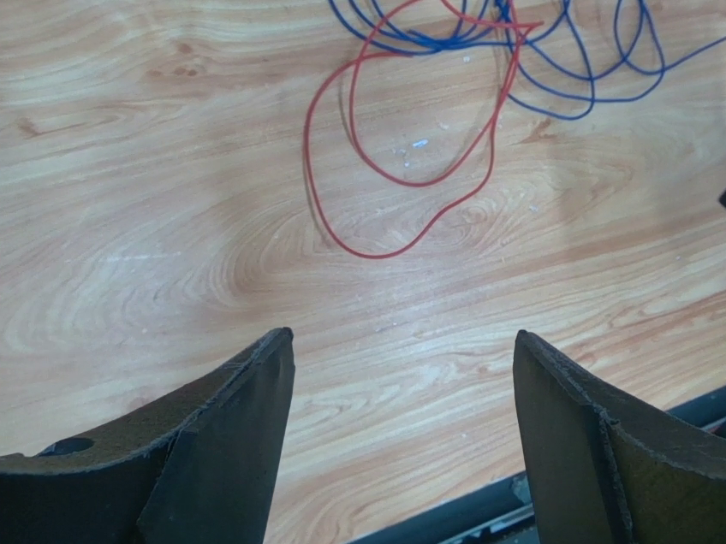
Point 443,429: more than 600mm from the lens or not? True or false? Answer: False
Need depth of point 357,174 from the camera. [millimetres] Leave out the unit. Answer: 298
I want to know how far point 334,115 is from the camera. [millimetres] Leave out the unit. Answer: 292
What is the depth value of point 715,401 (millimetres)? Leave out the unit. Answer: 379
